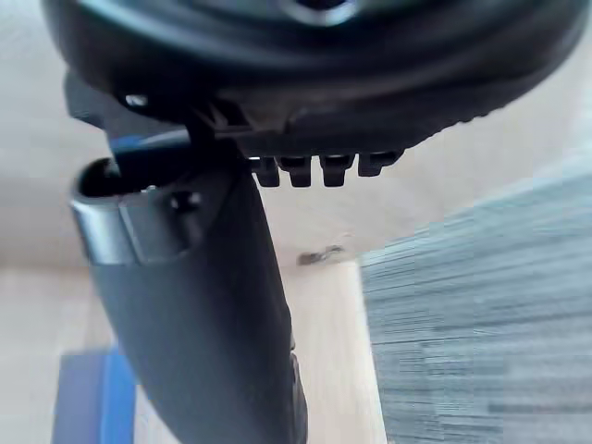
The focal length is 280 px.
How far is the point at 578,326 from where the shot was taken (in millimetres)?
456

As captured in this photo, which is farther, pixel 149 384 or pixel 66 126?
pixel 66 126

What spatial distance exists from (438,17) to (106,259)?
0.067 meters

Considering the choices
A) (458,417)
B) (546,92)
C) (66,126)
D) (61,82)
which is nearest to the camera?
(61,82)

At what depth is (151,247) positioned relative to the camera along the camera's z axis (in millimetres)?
51

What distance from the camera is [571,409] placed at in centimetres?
43.9

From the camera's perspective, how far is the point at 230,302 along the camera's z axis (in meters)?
0.061

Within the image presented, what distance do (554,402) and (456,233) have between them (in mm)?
326

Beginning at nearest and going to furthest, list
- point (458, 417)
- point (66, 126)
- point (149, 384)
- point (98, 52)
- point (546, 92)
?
point (98, 52) < point (149, 384) < point (66, 126) < point (546, 92) < point (458, 417)

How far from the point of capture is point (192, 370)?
0.061 m

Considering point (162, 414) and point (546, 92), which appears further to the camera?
point (546, 92)

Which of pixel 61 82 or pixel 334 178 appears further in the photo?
pixel 61 82

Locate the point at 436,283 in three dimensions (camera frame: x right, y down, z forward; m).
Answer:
(0.291, 0.126, 0.607)

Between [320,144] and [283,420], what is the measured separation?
0.077 metres

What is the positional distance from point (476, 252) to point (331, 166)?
580mm

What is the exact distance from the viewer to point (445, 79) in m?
0.047

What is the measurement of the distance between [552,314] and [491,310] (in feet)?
0.296

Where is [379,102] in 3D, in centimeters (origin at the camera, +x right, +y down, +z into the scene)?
(1.4, -2.3, 5.2)

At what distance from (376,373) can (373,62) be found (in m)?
0.714

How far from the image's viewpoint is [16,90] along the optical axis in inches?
6.19

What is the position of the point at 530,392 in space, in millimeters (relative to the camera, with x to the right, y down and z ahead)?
(394, 288, 476)

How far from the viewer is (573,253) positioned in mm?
479

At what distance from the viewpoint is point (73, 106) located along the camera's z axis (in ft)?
0.188
